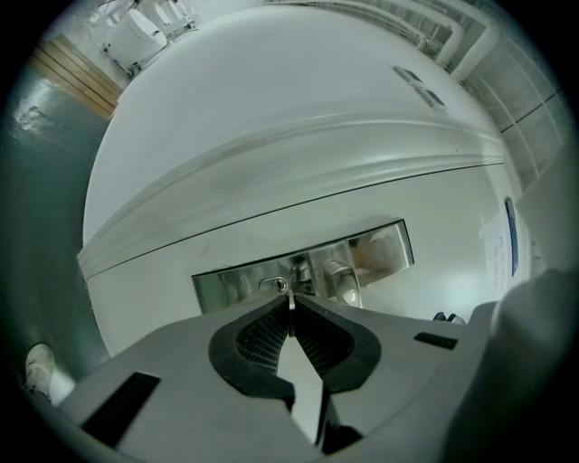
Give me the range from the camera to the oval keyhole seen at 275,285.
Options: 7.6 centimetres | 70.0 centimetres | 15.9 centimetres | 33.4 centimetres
15.9 centimetres
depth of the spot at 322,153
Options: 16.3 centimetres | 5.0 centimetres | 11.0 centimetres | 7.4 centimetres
16.3 centimetres
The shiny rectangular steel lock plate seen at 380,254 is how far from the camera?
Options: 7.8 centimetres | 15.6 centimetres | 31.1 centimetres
15.6 centimetres
